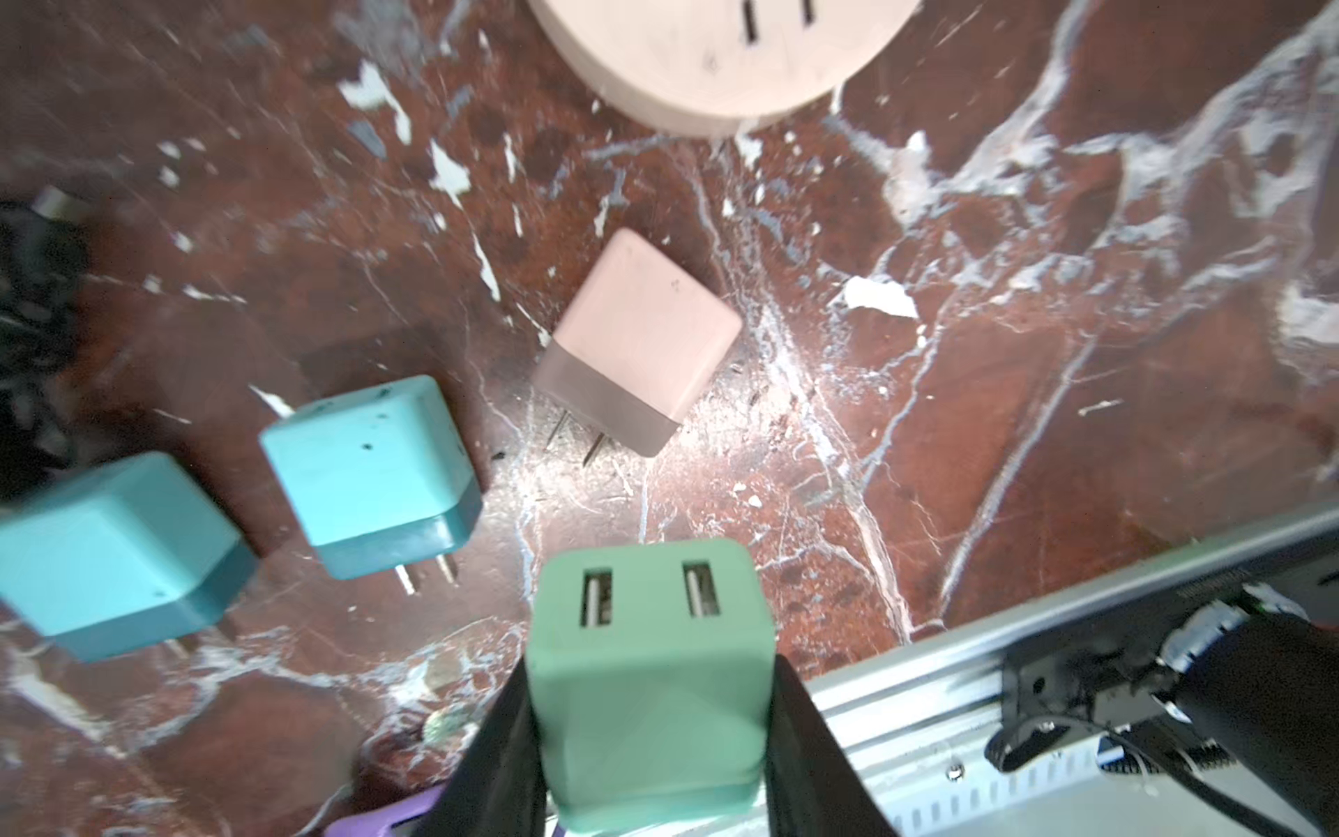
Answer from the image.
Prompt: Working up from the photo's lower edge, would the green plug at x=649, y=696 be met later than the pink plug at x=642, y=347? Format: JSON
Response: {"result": "no"}

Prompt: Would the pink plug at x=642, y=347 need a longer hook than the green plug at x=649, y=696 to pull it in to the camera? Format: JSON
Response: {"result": "yes"}

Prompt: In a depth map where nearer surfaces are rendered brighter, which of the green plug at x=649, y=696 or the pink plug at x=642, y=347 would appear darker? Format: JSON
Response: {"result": "the pink plug"}

